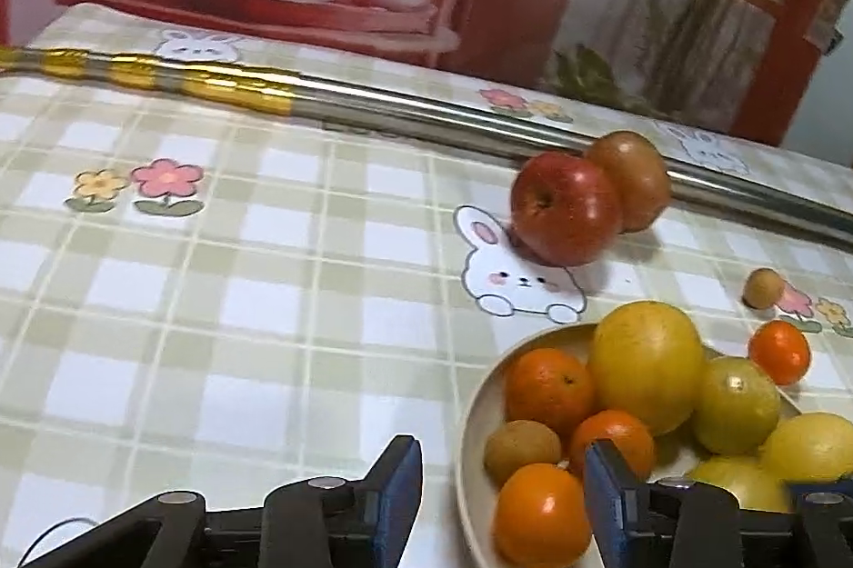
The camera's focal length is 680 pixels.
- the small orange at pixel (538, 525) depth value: 8.7 inches.
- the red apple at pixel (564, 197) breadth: 2.5 inches.
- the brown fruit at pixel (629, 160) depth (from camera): 16.0 inches.
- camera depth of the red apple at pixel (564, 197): 14.3 inches.
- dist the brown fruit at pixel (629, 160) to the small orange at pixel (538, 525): 10.0 inches.
